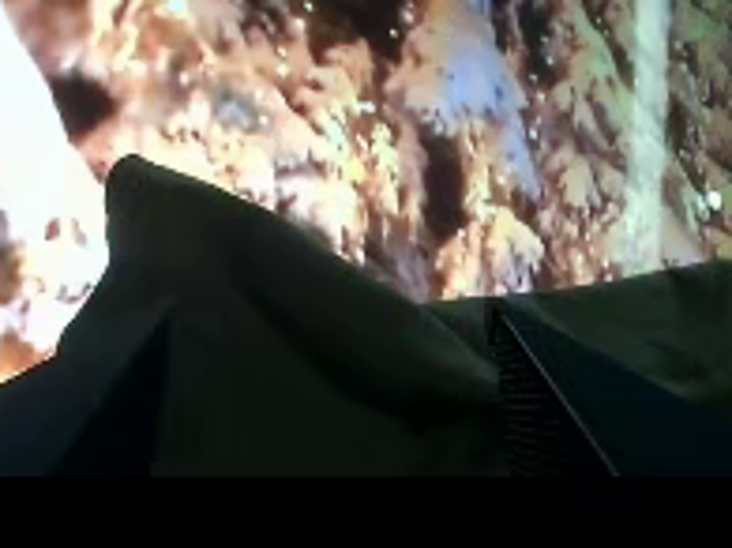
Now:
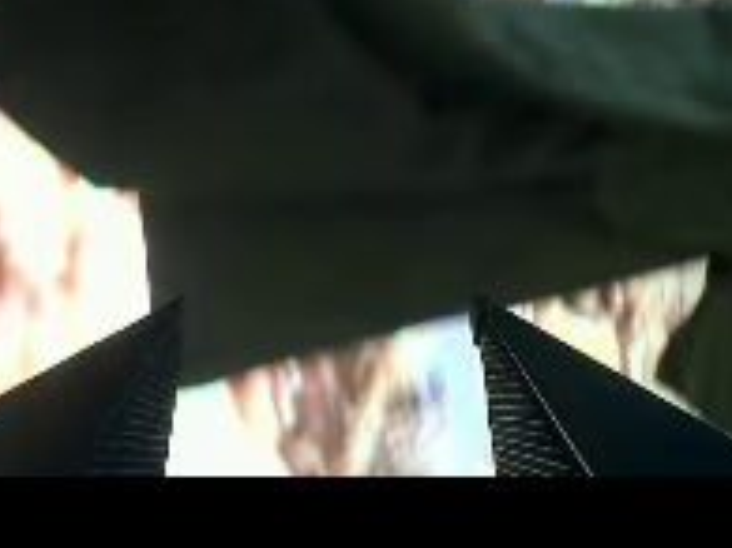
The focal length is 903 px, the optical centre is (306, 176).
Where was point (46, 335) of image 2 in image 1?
out of view
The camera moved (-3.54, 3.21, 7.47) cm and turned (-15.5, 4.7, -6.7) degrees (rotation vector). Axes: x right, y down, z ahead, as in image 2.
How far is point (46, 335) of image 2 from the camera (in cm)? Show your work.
In image 1: out of view, so can't triangulate
Depth ≈ 29.6 cm
